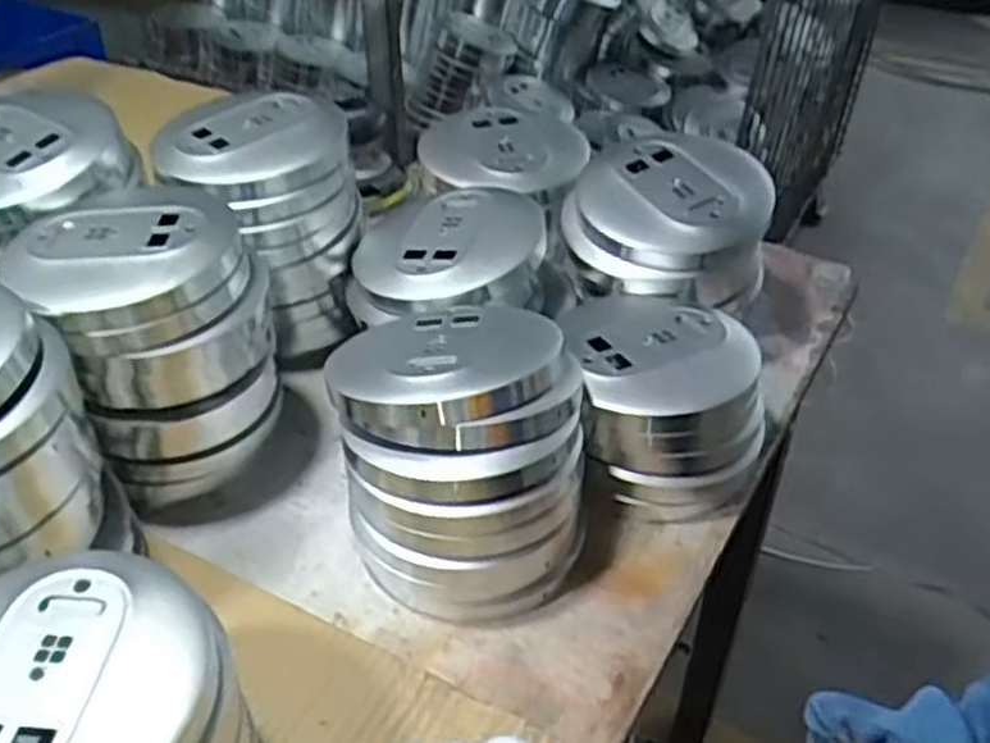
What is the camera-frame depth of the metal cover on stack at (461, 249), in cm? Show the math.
Edges: (352, 256), (547, 251)
True size across the line of sight ≈ 13.8 cm
Size in the image = √((547 - 352)² + (256 - 251)²) = 195 px
Focal length ≈ 930 px
Distance from the camera = focal length · true size / size in the image = 930 · 13.8 / 195 = 65.8 cm
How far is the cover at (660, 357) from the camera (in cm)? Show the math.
Edges: (568, 351), (760, 352)
True size across the line of sight ≈ 12.4 cm
Size in the image = √((760 - 568)² + (352 - 351)²) = 192 px
Distance from the camera = focal length · true size / size in the image = 930 · 12.4 / 192 = 60.1 cm
